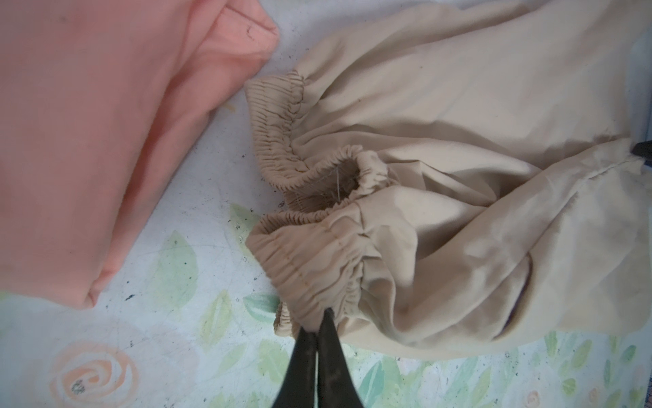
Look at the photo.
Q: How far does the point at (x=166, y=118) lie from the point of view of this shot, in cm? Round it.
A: 13 centimeters.
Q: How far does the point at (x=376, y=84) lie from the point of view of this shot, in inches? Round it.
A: 7 inches.
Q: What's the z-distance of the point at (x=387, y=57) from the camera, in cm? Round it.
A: 17 centimeters.
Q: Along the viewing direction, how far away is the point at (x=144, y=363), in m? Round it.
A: 0.15 meters.
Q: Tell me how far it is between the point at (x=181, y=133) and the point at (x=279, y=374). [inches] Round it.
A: 7 inches.
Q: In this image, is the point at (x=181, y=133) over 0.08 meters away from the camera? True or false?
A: True.
